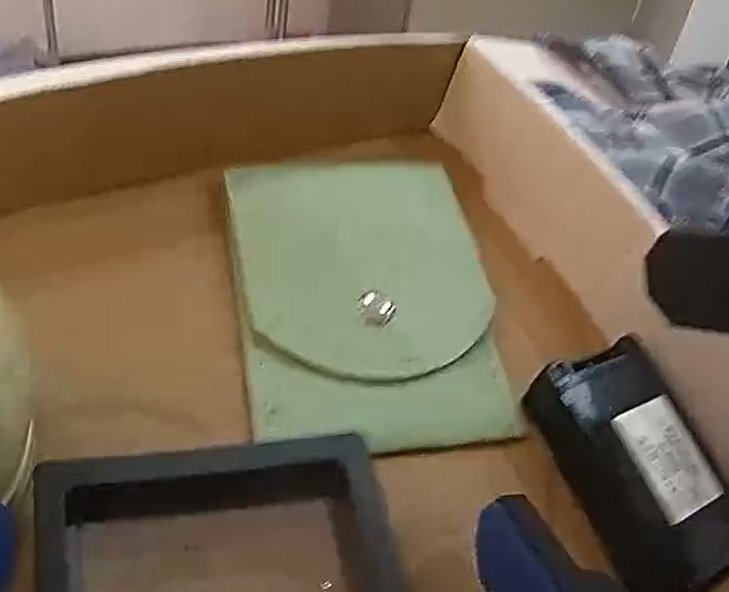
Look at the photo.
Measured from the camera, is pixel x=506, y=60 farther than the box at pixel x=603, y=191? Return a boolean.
true

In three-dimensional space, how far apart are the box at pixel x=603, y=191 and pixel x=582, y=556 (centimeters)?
Estimated: 10.0 centimeters.

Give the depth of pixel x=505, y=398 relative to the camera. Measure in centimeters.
Its depth is about 17.6 centimeters.

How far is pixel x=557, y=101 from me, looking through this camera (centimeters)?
About 29.4 centimeters.

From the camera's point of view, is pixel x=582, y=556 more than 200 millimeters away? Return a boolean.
false

